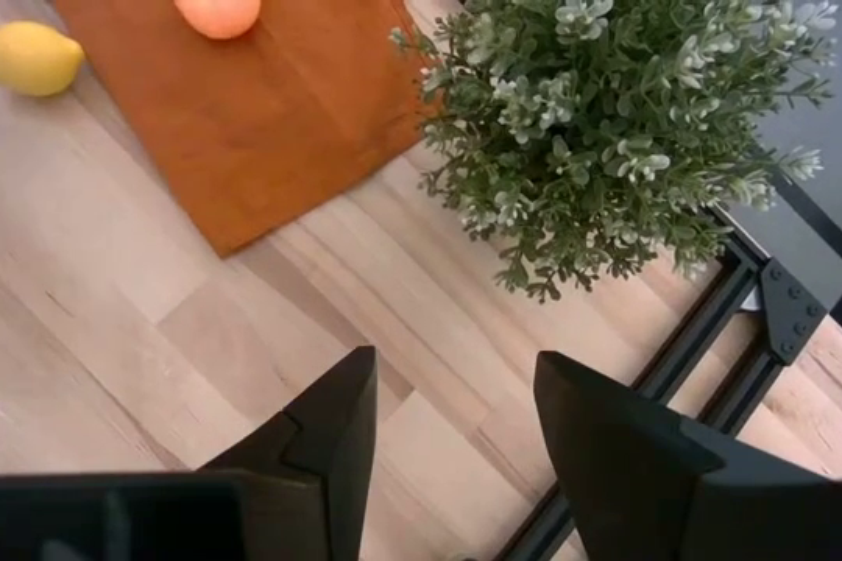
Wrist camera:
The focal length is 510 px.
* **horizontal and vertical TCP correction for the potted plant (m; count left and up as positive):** [-0.08, 0.05]
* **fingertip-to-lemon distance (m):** 0.35
